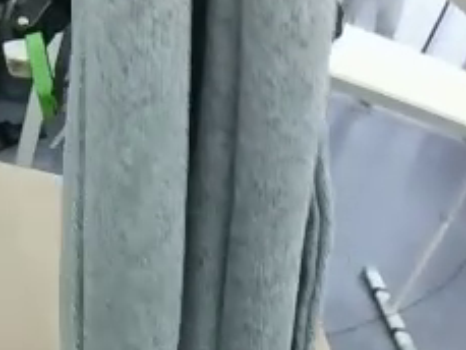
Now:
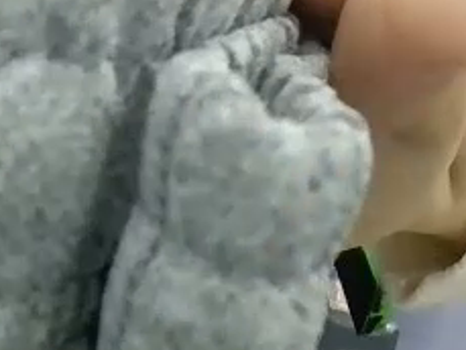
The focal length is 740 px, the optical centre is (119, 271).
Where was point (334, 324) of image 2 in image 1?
hidden
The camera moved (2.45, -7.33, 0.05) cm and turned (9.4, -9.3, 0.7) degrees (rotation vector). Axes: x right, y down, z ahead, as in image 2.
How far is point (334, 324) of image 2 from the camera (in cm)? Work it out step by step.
Same point in image 1: hidden, so can't triangulate
Estimated depth ≈ 206.0 cm
